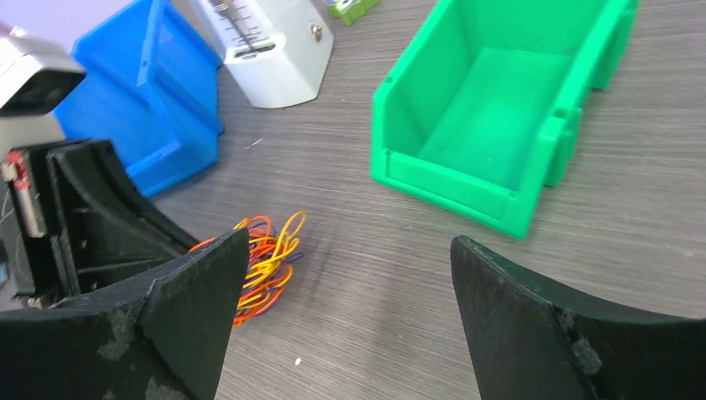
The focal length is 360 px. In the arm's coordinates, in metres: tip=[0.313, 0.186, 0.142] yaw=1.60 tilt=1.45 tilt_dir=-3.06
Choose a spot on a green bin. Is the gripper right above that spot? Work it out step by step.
Green bin: pixel (506, 60)
Going straight down, the gripper lands at: (425, 315)
Error right in the picture ≈ 0.098 m
Error up in the picture ≈ 0.207 m
Picture right, in the arm's axes = (cos(yaw), sin(yaw)) = (cos(1.60), sin(1.60)) = (-0.029, 1.000)
Picture up, in the arm's axes = (-sin(yaw), cos(yaw)) = (-1.000, -0.029)
Move = error right × picture right + error up × picture up = 0.098 × (-0.029, 1.000) + 0.207 × (-1.000, -0.029) = (-0.210, 0.092) m
Target = tip + move = (0.313, 0.186) + (-0.210, 0.092) = (0.103, 0.278) m
Distance to move = √((-0.210)² + 0.092²) = 0.229 m
Lined up (within 0.02 m)? 0.229 ≥ 0.02, so no
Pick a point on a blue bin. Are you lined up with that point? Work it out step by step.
Blue bin: pixel (157, 78)
Going straight down, the gripper lands at: (425, 315)
Error right in the picture ≈ -0.217 m
Error up in the picture ≈ 0.225 m
Picture right, in the arm's axes = (cos(yaw), sin(yaw)) = (cos(1.60), sin(1.60)) = (-0.029, 1.000)
Picture up, in the arm's axes = (-sin(yaw), cos(yaw)) = (-1.000, -0.029)
Move = error right × picture right + error up × picture up = -0.217 × (-0.029, 1.000) + 0.225 × (-1.000, -0.029) = (-0.219, -0.224) m
Target = tip + move = (0.313, 0.186) + (-0.219, -0.224) = (0.094, -0.038) m
Distance to move = √((-0.219)² + (-0.224)²) = 0.313 m
Lined up (within 0.02 m)? 0.313 ≥ 0.02, so no
